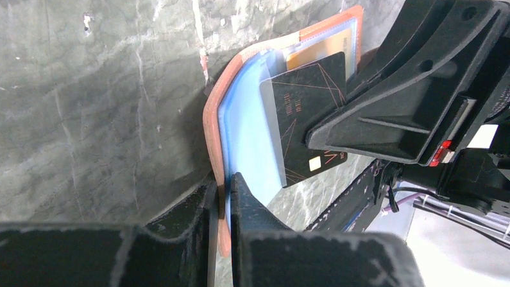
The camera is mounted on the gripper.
(1) Give me the side offset to the orange card at 315,49, measured from the fingertips. A rough figure will do. Spell it out.
Solution: right by five centimetres
(2) How far in front of the end effector tip, along its axis, is the orange card at 315,49? A rough figure will do. Spell it out.
Solution: seven centimetres
(3) How far are the fingers' ends from the dark credit card at 306,117? A rough figure will do. Spell it out.
Solution: seven centimetres
